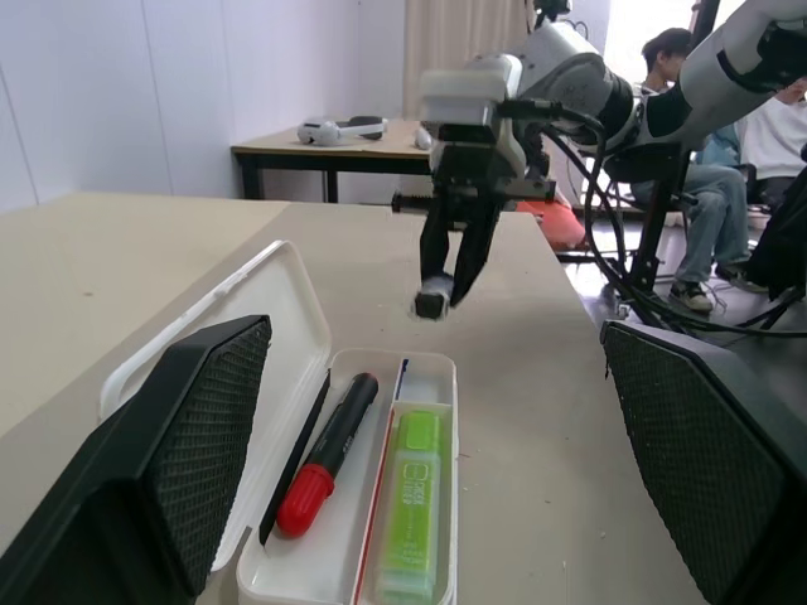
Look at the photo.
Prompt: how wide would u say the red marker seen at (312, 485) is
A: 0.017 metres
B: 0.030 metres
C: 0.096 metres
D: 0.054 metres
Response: A

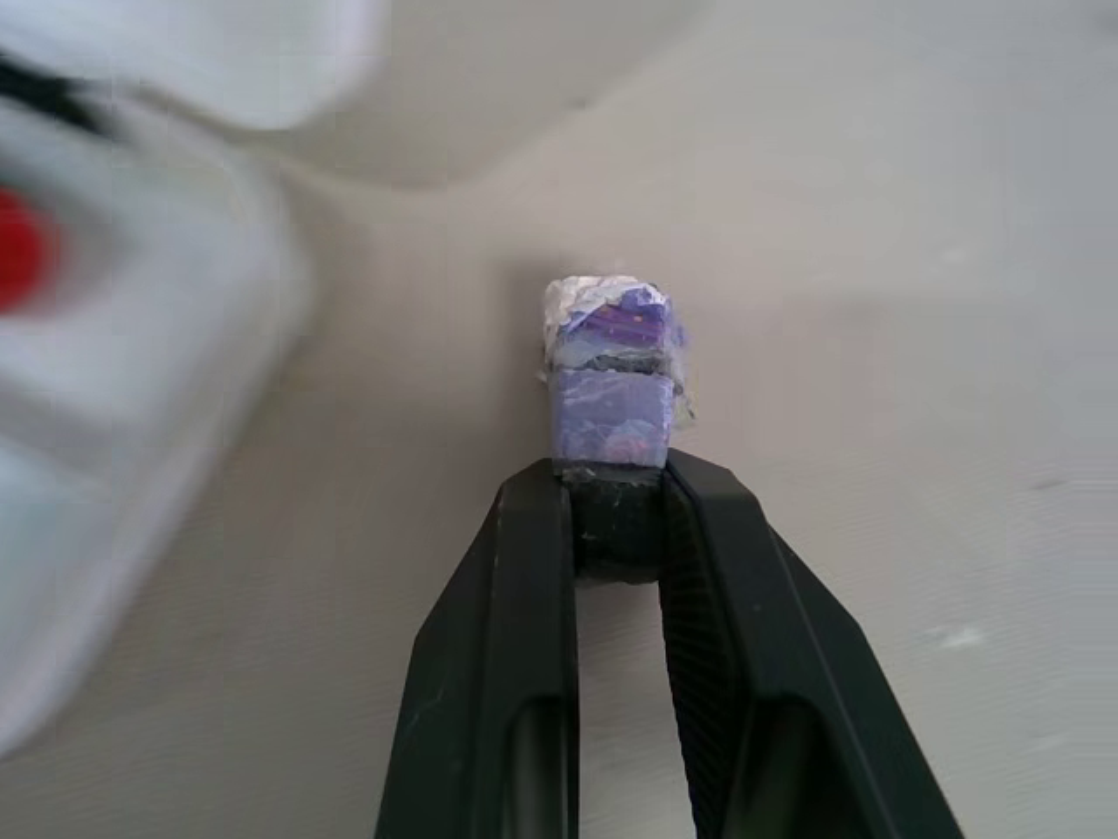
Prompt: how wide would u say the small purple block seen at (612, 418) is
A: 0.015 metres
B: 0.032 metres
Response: A

